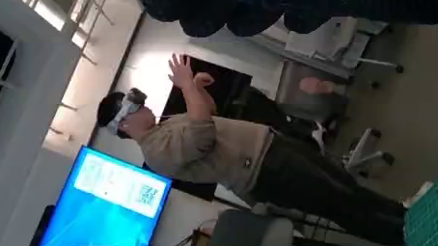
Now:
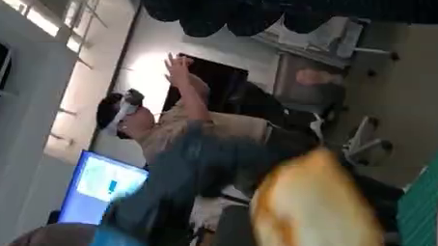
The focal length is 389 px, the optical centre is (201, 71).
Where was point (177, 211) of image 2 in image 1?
moved
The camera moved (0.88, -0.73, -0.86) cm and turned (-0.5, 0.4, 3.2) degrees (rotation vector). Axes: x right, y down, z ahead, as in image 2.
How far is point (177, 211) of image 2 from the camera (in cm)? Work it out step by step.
Same point in image 1: it moved, so can't triangulate
Depth ≈ 20.5 cm
